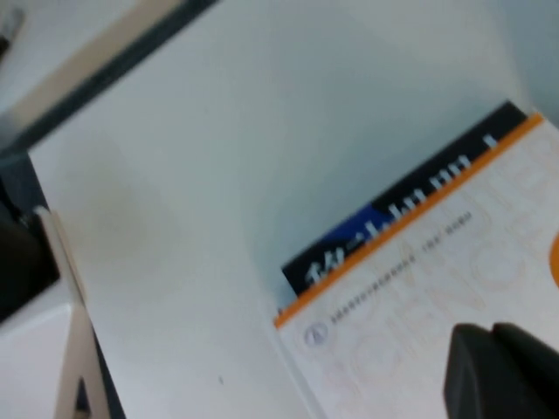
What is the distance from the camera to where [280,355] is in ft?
1.22

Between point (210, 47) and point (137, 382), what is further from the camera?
point (210, 47)

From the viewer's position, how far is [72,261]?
482 mm

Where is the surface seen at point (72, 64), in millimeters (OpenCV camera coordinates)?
(-219, -169, 573)

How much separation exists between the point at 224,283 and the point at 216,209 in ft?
0.23

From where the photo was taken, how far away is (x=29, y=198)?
0.54m

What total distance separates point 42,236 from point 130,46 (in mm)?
234

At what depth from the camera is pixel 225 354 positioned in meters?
0.39

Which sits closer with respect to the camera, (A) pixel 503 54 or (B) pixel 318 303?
(B) pixel 318 303

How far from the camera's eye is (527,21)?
0.41 meters

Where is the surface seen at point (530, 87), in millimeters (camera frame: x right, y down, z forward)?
(184, -97, 389)

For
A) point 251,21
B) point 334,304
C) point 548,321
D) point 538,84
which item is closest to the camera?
point 548,321

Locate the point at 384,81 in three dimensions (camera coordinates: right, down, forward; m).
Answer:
(0.088, -0.115, 0.438)

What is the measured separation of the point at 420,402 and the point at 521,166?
134 millimetres

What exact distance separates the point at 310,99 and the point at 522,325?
0.27m

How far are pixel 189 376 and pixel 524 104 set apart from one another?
0.32 m

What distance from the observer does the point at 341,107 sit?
443mm

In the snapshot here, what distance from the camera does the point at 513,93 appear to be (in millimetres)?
392

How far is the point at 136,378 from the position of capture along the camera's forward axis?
0.41 m

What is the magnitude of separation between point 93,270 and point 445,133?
1.038 ft

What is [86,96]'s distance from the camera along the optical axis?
1.899 feet

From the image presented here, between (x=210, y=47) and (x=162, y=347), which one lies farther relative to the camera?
(x=210, y=47)

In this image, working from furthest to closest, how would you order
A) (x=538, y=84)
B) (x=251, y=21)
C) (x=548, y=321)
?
(x=251, y=21) → (x=538, y=84) → (x=548, y=321)
